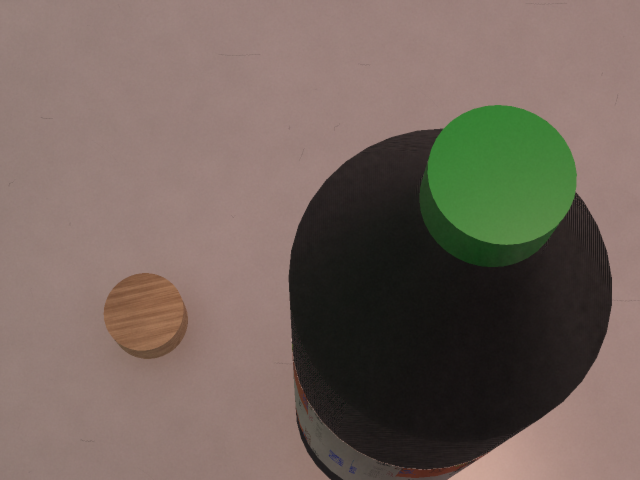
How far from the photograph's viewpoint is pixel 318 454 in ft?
1.47

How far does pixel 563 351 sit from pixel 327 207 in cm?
7.1

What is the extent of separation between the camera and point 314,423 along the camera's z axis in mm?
379

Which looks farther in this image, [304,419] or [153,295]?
[153,295]

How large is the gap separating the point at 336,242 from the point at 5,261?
308 millimetres

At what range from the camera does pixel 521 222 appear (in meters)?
0.21

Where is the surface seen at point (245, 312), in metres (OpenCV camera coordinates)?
(-0.037, 0.036, 0.521)

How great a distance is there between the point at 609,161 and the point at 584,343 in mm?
298

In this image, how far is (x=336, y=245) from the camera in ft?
0.87

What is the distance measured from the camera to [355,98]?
1.826 ft

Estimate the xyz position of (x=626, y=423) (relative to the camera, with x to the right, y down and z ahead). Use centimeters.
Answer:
(14.7, 8.8, 50.7)

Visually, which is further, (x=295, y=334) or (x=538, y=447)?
(x=538, y=447)

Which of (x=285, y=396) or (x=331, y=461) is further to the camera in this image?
(x=285, y=396)

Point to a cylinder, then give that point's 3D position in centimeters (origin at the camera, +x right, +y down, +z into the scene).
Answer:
[146,315], at (-8.2, 3.6, 49.9)

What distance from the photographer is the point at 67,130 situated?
54.9 centimetres

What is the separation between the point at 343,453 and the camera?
377 mm

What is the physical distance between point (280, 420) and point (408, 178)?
0.28 m

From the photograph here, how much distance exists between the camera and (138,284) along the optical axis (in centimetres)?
50.3
